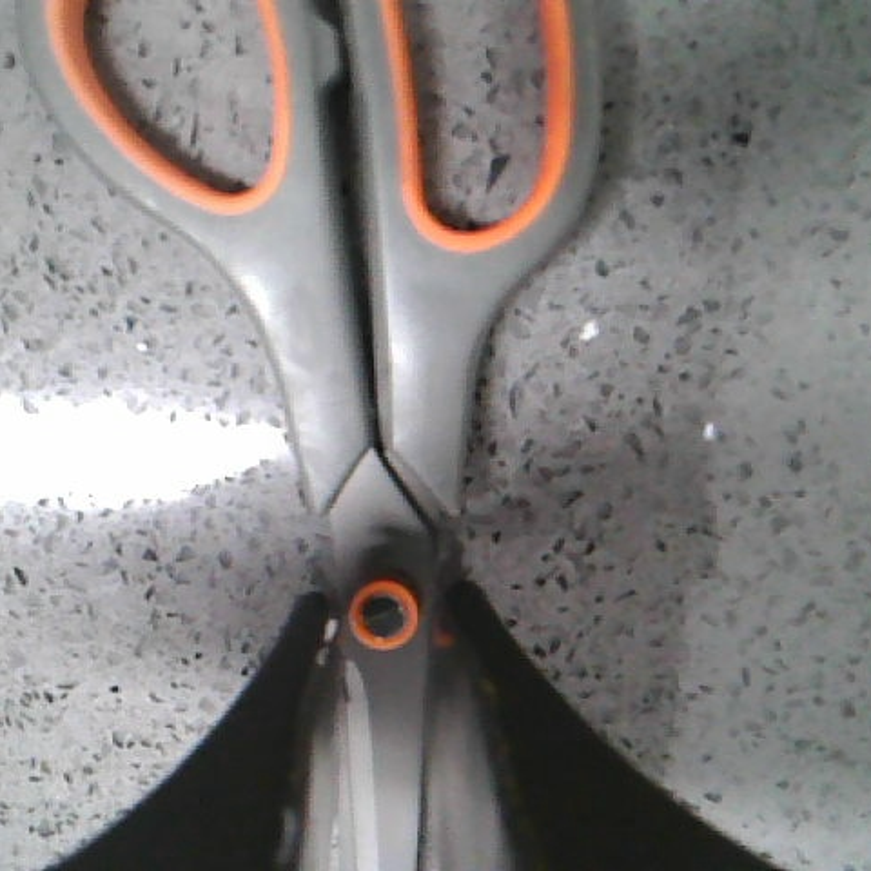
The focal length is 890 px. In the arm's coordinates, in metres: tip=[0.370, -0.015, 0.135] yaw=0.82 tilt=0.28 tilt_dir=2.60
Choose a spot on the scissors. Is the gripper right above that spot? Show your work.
Scissors: pixel (396, 739)
Going straight down, the gripper lands at: (391, 618)
Error right in the image ≈ 0.000 m
Error up in the image ≈ -0.021 m
Image right, in the arm's axes = (cos(yaw), sin(yaw)) = (cos(0.82), sin(0.82)) = (0.682, 0.731)
Image up, in the arm's axes = (-sin(yaw), cos(yaw)) = (-0.731, 0.682)
Move = error right × image right + error up × image up = 0.000 × (0.682, 0.731) + (-0.021) × (-0.731, 0.682) = (0.015, -0.014) m
Target = tip + move = (0.370, -0.015) + (0.015, -0.014) = (0.385, -0.029) m
Distance to move = √(0.015² + (-0.014)²) = 0.021 m
Lined up (within 0.02 m)? 0.021 ≥ 0.02, so no
